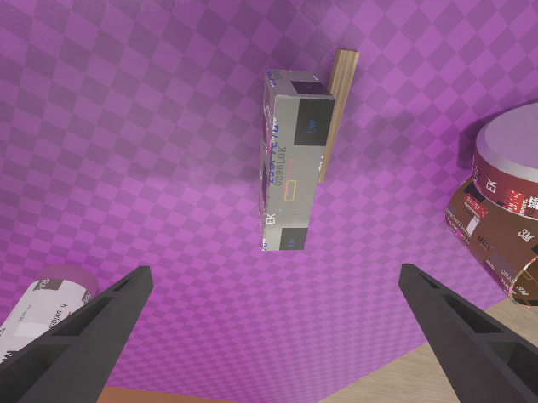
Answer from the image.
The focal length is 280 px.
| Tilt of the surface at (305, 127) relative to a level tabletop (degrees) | 0 |
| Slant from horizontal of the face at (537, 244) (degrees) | 89 |
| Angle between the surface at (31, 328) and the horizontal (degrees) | 90 |
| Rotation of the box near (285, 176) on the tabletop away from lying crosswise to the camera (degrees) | 86 |
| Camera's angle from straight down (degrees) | 38 |
